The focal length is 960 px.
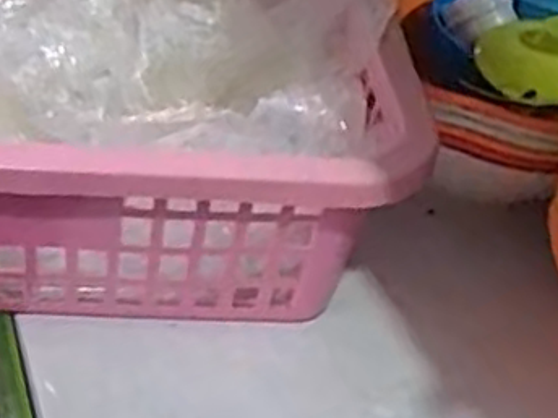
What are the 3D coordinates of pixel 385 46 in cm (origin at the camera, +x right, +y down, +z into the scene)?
(6.0, -9.3, 55.6)

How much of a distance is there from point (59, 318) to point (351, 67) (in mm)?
224

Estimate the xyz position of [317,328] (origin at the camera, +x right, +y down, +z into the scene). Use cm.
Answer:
(2.2, 7.1, 57.8)

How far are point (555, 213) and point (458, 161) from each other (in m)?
0.098

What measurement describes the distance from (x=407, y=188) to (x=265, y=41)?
0.171m

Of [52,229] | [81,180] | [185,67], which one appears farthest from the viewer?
[185,67]

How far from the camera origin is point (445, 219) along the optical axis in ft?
2.210

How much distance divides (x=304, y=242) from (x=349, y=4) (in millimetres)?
158

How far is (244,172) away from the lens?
17.85 inches

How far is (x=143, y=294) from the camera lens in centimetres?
53.8

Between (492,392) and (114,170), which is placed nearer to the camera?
(114,170)

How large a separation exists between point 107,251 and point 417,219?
9.62 inches

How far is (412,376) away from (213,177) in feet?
0.651

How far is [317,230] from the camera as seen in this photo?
20.39 inches

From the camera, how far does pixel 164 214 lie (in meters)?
0.487

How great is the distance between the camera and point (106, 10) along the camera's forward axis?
60.7 centimetres

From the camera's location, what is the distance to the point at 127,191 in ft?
1.478

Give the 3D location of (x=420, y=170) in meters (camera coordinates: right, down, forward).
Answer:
(0.069, -0.019, 0.483)

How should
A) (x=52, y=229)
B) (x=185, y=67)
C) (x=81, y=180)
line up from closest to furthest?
(x=81, y=180) → (x=52, y=229) → (x=185, y=67)

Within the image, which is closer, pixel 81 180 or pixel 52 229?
pixel 81 180

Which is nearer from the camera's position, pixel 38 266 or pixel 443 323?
pixel 38 266

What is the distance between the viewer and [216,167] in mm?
454

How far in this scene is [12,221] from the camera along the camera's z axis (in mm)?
481
